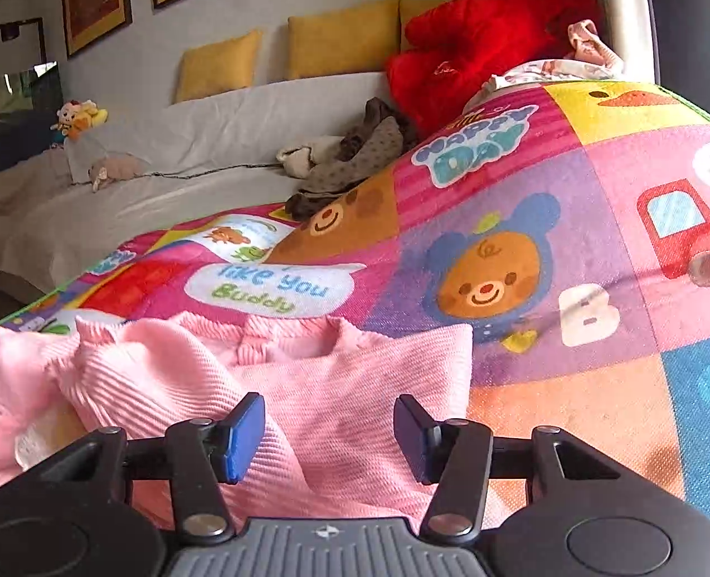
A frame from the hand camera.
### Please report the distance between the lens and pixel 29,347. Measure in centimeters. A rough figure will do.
approx. 25 centimeters

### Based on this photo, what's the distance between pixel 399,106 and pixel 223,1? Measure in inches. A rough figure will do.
approx. 39 inches

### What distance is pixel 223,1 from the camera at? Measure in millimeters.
approx. 1292 millimeters

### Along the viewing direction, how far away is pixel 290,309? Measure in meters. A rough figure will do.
approx. 0.32 meters

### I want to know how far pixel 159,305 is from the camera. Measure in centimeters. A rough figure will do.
approx. 32 centimeters

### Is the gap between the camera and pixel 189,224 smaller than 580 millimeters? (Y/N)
N

